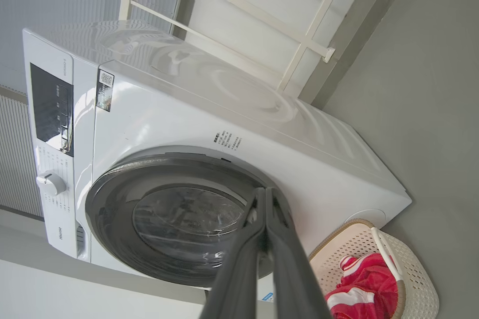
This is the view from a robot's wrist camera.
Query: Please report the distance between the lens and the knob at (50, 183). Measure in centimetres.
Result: 46
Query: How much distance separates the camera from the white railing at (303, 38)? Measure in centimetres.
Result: 114
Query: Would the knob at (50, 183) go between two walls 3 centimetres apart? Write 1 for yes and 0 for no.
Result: 0
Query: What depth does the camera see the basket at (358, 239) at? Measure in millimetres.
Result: 552
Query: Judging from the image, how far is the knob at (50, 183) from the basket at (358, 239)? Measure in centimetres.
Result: 73
